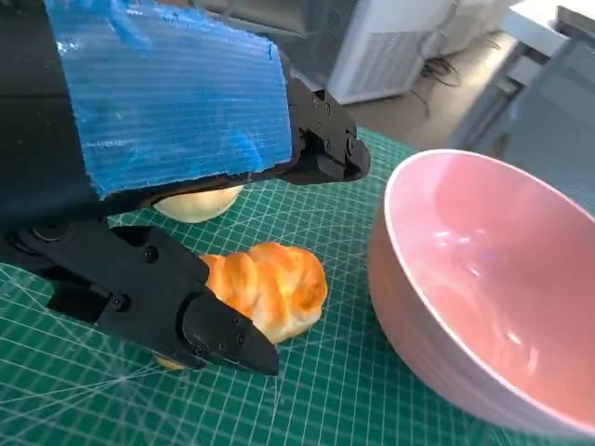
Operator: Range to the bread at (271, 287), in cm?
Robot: Around 21.8 cm.
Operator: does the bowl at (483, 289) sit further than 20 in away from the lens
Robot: No.
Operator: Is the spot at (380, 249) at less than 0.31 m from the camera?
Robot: Yes.
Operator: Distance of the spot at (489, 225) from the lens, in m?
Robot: Around 0.288 m.
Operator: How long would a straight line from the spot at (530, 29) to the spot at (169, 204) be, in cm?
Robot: Around 95.6 cm.
